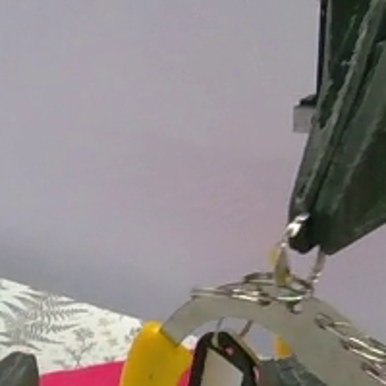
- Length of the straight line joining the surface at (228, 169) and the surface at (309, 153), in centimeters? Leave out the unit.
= 63.2
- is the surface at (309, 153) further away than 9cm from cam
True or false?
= True.
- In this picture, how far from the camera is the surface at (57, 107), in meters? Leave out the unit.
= 0.863
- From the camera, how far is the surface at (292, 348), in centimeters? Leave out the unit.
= 17.9
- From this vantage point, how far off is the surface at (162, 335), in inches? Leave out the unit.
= 7.7
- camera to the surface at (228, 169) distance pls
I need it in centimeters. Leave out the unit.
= 81.7
